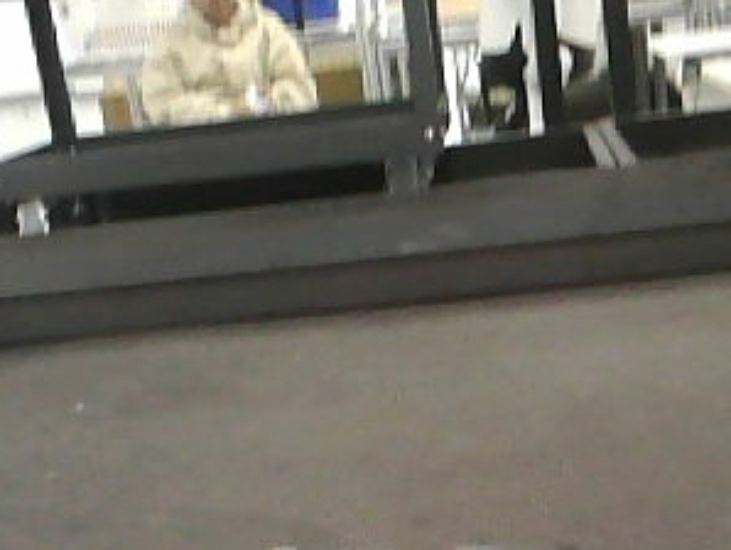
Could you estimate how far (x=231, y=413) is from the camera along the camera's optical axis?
80.6 centimetres

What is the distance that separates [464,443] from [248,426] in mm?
151

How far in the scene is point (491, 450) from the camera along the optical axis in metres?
0.691

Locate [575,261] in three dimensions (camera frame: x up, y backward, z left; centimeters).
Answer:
(1.1, -93.6, -16.3)

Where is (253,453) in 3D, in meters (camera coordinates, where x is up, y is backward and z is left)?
(-0.108, -0.737, 0.068)

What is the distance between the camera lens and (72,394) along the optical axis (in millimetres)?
895

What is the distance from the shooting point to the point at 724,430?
0.670 meters

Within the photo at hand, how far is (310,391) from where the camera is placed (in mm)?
822

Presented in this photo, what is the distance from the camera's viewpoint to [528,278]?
942mm

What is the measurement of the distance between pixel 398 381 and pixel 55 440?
0.229 meters

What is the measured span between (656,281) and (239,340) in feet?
1.075

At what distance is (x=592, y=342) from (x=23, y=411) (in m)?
0.406

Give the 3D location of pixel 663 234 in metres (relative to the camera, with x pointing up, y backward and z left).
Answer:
(0.031, -0.923, -0.228)

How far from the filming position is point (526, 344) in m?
0.847

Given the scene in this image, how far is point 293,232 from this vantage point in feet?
3.135

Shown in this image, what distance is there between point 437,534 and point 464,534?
14mm

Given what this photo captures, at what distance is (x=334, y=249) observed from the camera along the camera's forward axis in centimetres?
95.3
